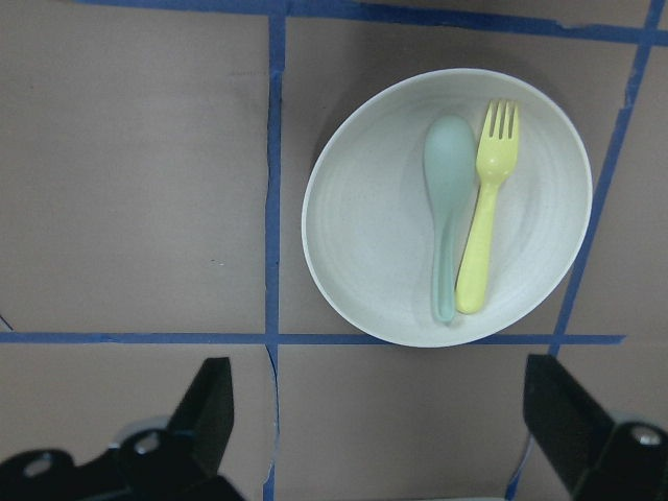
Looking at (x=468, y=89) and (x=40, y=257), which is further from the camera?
(x=40, y=257)

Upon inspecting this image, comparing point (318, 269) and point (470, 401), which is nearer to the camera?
point (318, 269)

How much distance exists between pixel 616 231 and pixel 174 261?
1.087ft

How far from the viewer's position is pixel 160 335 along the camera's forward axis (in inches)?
14.60

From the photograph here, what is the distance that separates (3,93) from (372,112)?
0.730 feet

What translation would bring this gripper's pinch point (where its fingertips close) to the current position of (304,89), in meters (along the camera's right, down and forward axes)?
(-0.036, -0.139, 0.148)

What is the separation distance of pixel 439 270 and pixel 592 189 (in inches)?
4.56

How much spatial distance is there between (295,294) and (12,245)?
0.645ft

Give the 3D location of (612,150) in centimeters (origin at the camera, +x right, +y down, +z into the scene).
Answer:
(19.2, -7.0, 34.7)

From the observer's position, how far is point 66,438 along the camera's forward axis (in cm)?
40.4

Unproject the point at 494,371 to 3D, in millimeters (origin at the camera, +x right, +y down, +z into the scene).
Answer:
(130, 105, 420)

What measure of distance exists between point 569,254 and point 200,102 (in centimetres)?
27.1

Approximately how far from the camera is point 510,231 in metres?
0.367

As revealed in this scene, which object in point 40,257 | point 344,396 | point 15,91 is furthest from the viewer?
point 344,396

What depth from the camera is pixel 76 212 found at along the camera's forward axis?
12.80 inches

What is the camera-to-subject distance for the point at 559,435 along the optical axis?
120 millimetres

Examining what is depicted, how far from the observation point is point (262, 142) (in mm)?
318

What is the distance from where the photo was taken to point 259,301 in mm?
367

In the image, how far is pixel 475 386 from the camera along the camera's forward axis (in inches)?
16.72

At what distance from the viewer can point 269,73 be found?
0.988ft

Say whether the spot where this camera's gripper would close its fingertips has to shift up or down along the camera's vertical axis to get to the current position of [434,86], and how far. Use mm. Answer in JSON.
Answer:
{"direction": "up", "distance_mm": 140}

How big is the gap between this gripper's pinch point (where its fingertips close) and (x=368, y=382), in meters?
0.262

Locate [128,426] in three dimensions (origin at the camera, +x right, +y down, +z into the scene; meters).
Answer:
(-0.178, 0.148, 0.405)

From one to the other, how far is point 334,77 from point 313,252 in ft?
0.370

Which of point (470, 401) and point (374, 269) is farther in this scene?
point (470, 401)

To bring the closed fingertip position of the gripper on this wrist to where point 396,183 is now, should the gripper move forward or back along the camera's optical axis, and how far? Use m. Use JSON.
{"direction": "forward", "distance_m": 0.181}

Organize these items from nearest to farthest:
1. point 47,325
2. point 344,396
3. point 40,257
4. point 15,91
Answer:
point 15,91 → point 40,257 → point 47,325 → point 344,396
